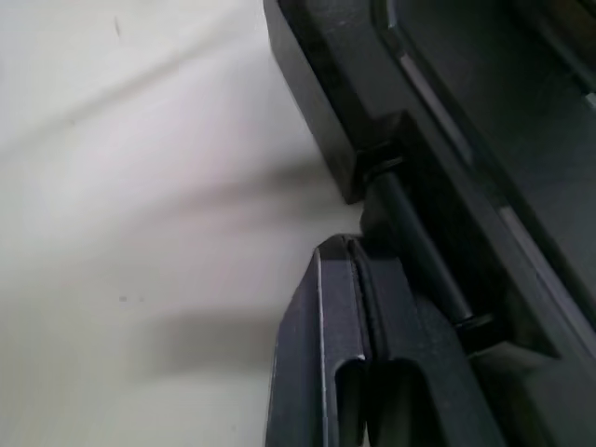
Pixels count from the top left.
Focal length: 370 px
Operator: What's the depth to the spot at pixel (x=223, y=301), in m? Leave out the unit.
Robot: 0.092
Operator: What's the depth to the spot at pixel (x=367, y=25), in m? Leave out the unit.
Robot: 0.083
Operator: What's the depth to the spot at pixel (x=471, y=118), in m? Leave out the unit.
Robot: 0.073
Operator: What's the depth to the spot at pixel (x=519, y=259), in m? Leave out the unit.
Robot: 0.064
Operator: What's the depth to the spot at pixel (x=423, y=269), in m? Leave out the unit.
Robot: 0.070
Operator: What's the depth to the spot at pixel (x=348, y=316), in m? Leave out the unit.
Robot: 0.063
